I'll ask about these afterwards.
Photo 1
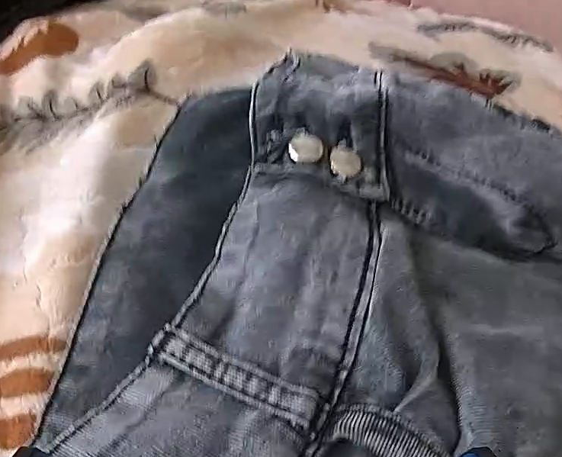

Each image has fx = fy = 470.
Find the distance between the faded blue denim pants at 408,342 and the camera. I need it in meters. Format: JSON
{"result_m": 0.152}
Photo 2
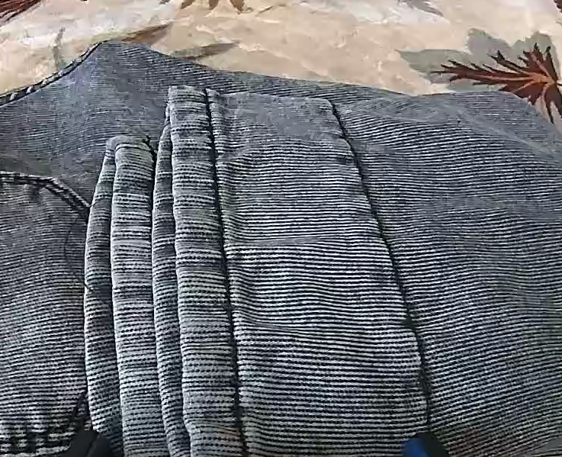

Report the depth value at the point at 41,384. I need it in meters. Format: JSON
{"result_m": 0.108}
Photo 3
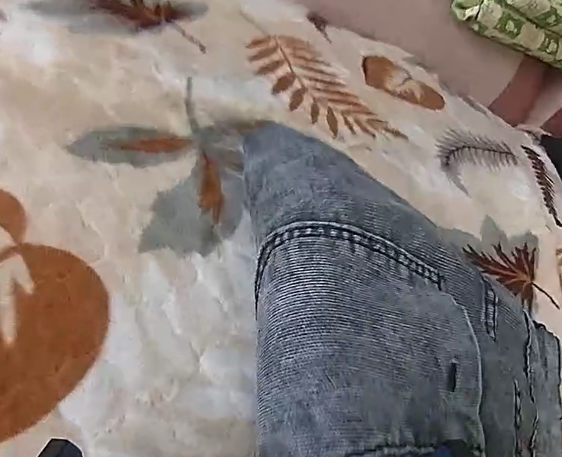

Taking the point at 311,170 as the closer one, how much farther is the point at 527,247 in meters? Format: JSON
{"result_m": 0.196}
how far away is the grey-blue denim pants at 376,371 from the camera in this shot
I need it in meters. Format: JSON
{"result_m": 0.146}
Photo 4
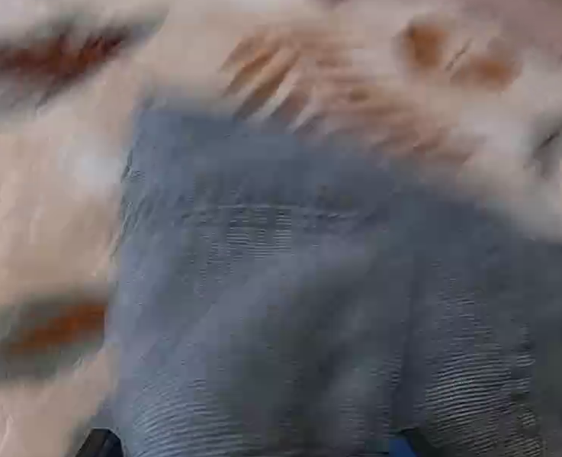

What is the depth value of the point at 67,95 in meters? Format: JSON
{"result_m": 0.209}
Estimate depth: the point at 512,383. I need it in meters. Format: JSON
{"result_m": 0.133}
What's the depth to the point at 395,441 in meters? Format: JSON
{"result_m": 0.105}
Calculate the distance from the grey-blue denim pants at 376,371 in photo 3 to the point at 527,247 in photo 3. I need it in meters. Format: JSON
{"result_m": 0.328}
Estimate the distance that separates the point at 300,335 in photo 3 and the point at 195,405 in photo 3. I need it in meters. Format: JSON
{"result_m": 0.049}
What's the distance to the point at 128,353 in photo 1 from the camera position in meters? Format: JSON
{"result_m": 0.151}
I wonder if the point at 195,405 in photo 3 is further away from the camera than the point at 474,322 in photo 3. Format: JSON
{"result": false}
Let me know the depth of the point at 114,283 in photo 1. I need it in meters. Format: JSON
{"result_m": 0.172}
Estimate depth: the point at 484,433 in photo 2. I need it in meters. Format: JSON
{"result_m": 0.114}
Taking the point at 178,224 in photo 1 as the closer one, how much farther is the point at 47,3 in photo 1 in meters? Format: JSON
{"result_m": 0.187}
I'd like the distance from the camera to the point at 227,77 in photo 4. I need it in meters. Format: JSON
{"result_m": 0.245}
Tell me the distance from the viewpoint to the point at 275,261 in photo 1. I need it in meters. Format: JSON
{"result_m": 0.178}
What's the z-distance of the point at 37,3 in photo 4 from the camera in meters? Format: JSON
{"result_m": 0.270}
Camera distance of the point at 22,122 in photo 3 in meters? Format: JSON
{"result_m": 0.206}
